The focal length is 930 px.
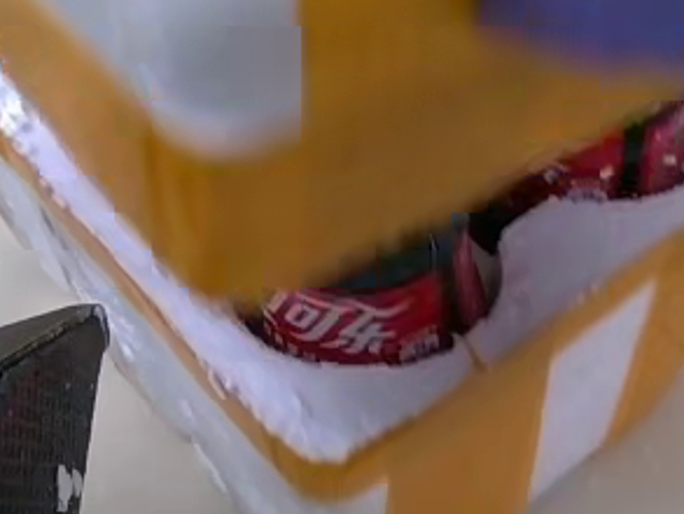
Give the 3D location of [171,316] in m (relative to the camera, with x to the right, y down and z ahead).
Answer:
(-0.040, 0.014, 0.213)

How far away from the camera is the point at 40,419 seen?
0.080 metres

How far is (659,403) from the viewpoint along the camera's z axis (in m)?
0.299

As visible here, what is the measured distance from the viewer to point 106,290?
25.3 cm

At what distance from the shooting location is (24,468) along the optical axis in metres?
0.076

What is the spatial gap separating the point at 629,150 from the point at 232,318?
10.2 centimetres

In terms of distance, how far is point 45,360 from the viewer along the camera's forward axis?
0.269 ft

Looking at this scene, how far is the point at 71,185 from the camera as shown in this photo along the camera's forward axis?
0.803 ft

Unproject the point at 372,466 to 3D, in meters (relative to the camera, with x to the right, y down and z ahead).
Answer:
(0.006, 0.042, 0.187)

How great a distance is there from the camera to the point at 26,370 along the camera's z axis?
7.8cm

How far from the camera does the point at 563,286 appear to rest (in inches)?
8.34

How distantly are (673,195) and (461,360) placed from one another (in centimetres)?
7.5

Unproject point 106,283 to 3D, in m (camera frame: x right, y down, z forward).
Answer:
(-0.064, 0.007, 0.246)

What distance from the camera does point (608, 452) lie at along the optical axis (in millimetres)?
286
